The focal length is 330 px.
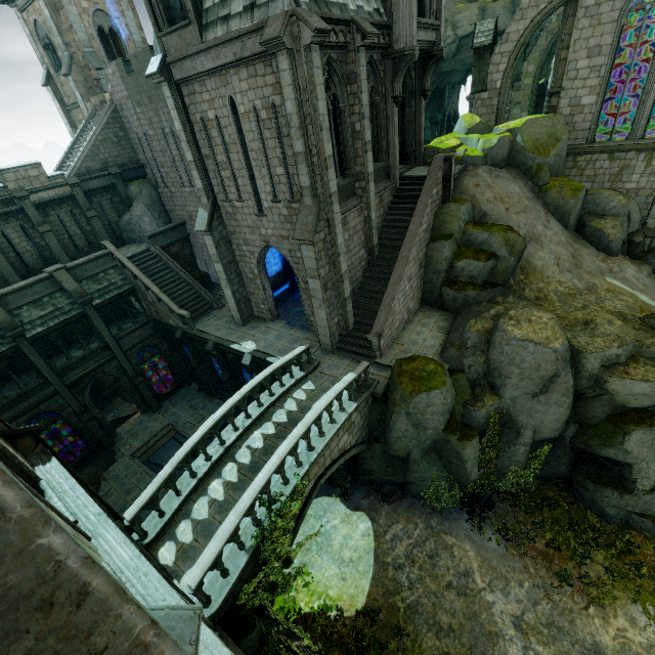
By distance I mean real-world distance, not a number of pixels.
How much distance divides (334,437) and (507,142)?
17.8m

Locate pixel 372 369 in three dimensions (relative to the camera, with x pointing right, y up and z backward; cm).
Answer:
(205, -195, -1507)

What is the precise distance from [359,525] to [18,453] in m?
13.4

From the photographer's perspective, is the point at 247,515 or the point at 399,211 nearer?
the point at 247,515

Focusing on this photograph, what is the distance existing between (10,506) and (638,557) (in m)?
19.1

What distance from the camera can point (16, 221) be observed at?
64.3 ft

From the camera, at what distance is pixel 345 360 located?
1595cm

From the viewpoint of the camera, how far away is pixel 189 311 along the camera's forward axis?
71.0 feet

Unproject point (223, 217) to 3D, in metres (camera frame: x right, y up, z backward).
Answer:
(-5.46, 5.78, -17.22)

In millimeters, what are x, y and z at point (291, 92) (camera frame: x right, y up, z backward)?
(-1220, 7889, -11000)

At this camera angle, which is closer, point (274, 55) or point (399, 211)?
point (274, 55)

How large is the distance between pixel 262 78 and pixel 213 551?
594 inches

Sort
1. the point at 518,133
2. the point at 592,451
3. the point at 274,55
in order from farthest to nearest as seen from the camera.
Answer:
the point at 518,133, the point at 592,451, the point at 274,55

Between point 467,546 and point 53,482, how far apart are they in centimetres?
1513

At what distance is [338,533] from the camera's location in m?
15.3

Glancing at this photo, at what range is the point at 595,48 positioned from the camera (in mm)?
17203

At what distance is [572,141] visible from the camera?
19609mm

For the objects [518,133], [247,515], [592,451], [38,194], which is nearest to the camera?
[247,515]

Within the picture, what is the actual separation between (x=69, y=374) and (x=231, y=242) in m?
12.8

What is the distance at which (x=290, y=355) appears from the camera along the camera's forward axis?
14.3 m

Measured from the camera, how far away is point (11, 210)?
1914 centimetres

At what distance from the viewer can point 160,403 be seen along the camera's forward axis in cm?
2469
